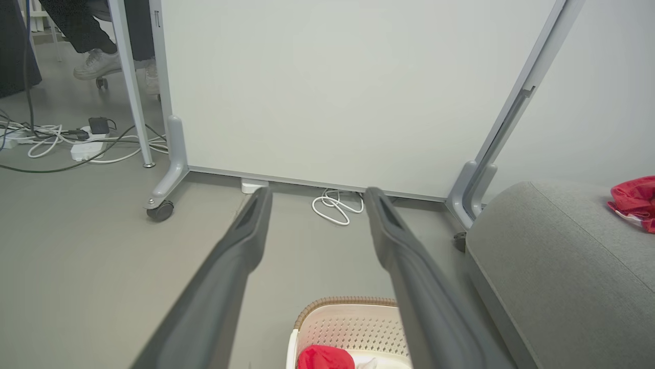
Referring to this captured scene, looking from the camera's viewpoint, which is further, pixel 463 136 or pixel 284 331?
pixel 463 136

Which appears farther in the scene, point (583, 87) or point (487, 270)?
point (583, 87)

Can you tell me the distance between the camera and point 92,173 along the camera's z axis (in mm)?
814

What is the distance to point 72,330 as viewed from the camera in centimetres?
43.8

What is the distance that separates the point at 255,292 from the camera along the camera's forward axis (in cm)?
57.4

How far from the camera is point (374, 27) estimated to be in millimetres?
619

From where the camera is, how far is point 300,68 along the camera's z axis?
667 mm

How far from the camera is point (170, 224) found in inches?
27.42

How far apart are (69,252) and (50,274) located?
6.2 centimetres

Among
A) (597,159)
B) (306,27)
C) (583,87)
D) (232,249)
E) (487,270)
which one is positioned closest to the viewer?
(232,249)

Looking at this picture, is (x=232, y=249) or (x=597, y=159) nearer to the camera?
(x=232, y=249)

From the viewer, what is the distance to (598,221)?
0.411m

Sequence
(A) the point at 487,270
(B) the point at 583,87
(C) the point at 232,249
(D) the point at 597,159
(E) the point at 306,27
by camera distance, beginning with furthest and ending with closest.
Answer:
(D) the point at 597,159, (B) the point at 583,87, (E) the point at 306,27, (A) the point at 487,270, (C) the point at 232,249

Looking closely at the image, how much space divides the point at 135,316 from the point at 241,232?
0.596m

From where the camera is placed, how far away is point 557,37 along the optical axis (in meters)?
0.630

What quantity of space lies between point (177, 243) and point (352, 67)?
654 mm

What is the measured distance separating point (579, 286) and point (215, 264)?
0.545 meters

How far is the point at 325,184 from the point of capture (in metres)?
0.870

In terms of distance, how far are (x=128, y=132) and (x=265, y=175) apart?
72.8cm

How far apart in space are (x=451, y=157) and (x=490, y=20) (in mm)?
390

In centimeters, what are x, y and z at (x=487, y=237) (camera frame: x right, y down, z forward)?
(37.6, 14.5, 58.3)

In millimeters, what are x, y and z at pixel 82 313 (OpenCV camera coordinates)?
(-487, 273, 466)

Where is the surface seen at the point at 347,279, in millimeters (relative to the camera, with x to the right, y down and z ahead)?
(51, 267, 648)
